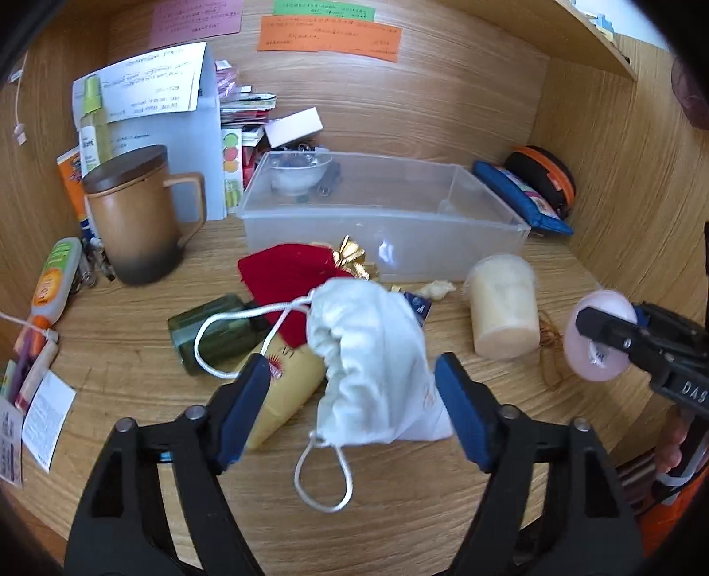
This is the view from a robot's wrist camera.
Is there a small bowl in view? Return a boolean.
true
what is distance of the red pouch to the camera
Answer "missing" if you can't see it.
18.0 centimetres
Does the photo show a yellow tube? Return a boolean.
true
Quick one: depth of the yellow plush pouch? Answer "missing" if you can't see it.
missing
5 centimetres — is pixel 349,330 closer than that to the camera? Return a boolean.
false
